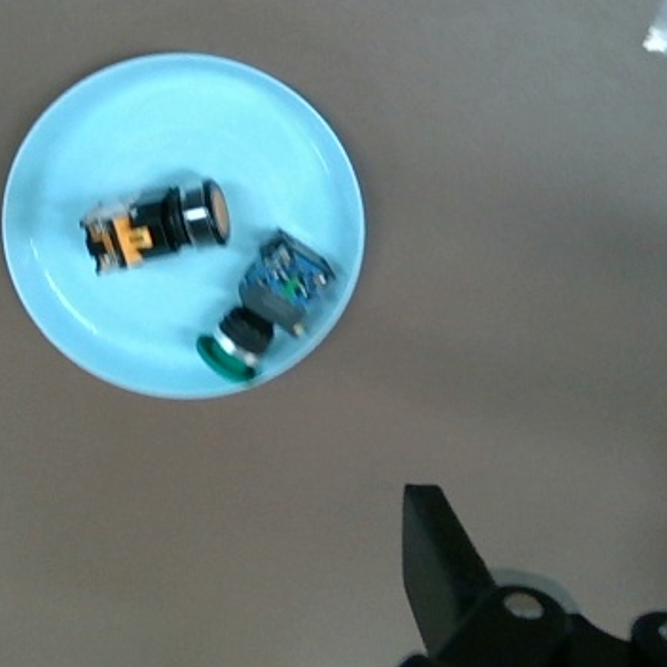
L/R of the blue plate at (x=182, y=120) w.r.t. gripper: Left
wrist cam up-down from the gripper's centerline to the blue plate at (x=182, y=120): Up: 96 mm
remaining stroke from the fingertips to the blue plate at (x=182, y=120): 221 mm
